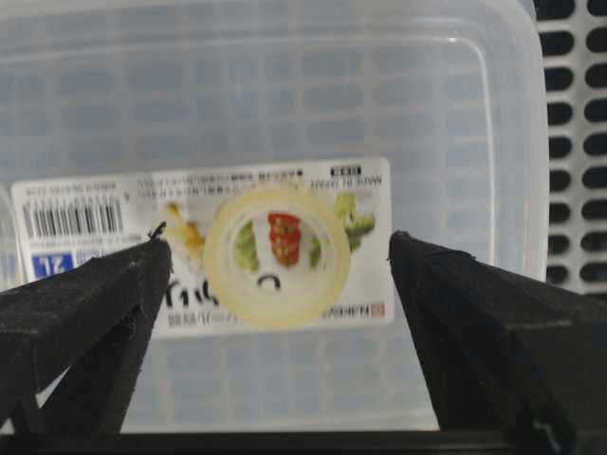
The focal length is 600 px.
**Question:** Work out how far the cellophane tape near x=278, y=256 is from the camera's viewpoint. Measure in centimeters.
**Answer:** The depth is 18.5 cm.

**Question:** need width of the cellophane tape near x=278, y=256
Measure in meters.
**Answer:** Something like 0.044 m.

